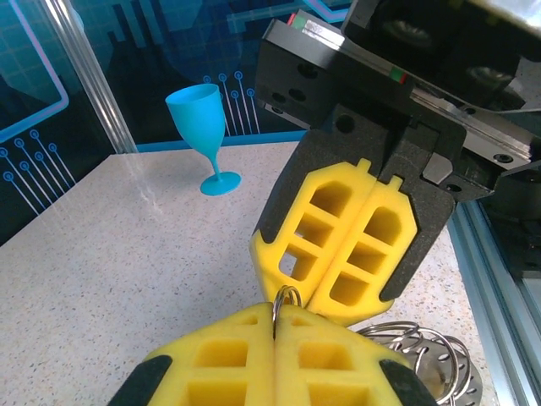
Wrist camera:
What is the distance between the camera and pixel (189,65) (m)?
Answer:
About 0.703 meters.
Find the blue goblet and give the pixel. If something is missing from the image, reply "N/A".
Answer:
(204,117)
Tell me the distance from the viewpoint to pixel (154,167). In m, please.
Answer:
About 0.703 meters.
